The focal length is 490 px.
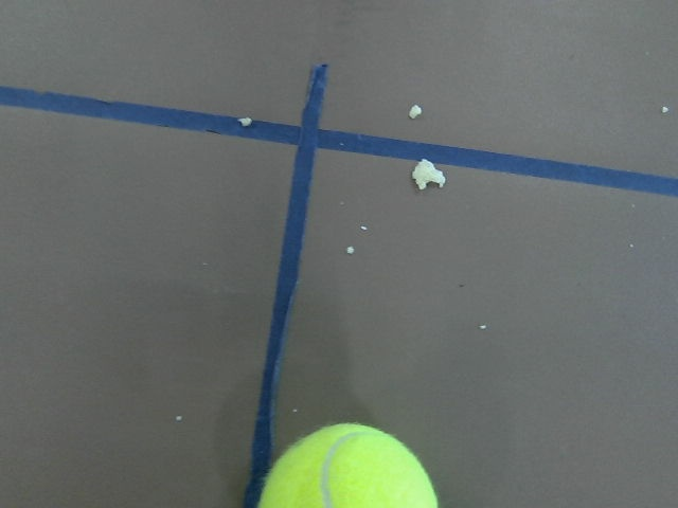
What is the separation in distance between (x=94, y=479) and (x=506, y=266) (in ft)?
0.713

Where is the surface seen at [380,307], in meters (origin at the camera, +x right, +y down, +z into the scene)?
(0.020, 0.025, 0.239)

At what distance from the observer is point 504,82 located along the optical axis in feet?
0.851

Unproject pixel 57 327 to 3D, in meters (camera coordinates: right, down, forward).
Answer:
(-0.131, 0.033, 0.229)

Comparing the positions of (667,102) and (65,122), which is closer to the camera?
(65,122)

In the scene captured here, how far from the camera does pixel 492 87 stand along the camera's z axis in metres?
0.259

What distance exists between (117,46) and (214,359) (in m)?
0.166

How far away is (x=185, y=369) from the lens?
23.0 centimetres

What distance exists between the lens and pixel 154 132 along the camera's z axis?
24.5cm

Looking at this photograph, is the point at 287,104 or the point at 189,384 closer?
the point at 189,384

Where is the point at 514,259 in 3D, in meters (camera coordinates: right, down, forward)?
(0.088, 0.002, 0.246)

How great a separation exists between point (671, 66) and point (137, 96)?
0.284m

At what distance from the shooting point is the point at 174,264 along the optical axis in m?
0.236

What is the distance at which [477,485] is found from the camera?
229 millimetres

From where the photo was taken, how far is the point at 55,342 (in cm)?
22.8

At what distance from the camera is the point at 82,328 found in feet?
0.753

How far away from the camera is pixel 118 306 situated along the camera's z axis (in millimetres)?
232

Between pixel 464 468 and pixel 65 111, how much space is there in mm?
260

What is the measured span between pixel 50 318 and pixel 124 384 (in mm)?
47

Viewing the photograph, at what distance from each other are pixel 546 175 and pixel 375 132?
91mm

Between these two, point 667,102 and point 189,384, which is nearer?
point 189,384
